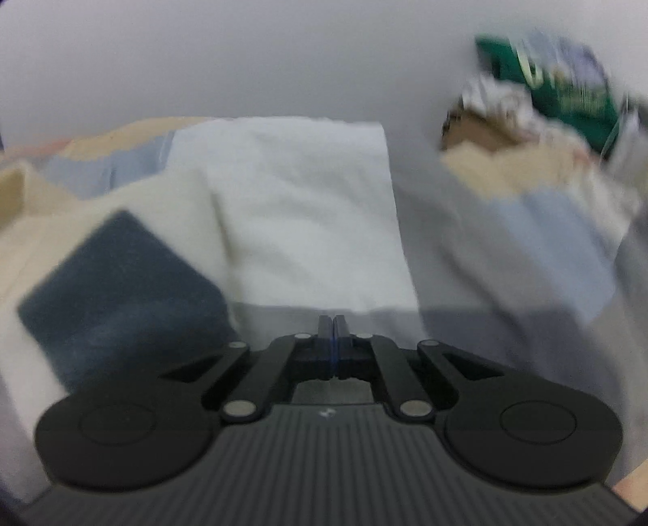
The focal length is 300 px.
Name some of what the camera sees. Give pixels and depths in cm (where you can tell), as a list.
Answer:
- pale folded panel (299, 211): 20.7 cm
- sweater (121, 291)

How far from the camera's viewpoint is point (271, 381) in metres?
0.068

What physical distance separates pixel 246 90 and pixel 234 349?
0.818 meters

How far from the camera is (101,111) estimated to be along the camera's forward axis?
2.123 ft

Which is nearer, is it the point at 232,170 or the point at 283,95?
the point at 232,170

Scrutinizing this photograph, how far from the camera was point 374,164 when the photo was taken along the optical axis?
0.698ft

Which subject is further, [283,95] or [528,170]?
[283,95]

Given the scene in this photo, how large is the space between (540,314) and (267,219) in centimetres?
20.2

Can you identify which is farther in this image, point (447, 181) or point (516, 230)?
point (516, 230)

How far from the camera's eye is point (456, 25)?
2.087ft

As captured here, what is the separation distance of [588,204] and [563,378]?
32.3cm

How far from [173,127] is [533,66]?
2.724 feet

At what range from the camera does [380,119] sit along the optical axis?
0.838 meters

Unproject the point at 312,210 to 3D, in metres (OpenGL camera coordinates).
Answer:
(-0.012, 0.030, -0.208)

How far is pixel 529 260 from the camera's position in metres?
0.202

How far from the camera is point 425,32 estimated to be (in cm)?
65.4

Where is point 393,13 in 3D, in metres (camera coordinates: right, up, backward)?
(0.171, 0.643, -0.611)

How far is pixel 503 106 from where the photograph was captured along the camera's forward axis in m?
0.622
